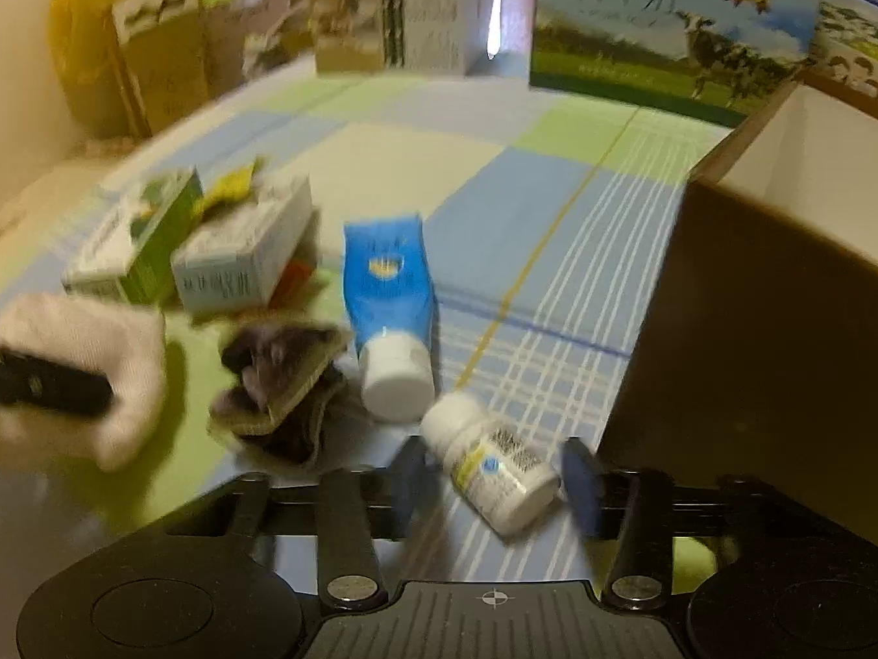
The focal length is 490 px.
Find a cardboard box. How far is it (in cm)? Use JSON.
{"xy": [230, 265], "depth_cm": 17.1}
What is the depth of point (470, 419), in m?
0.16
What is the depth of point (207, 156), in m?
0.35
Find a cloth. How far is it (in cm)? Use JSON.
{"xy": [118, 341], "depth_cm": 15.4}
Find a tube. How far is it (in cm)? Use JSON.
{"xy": [389, 288], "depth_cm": 22.4}
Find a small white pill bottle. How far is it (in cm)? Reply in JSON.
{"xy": [493, 470], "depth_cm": 14.7}
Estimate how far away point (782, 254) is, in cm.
8.3
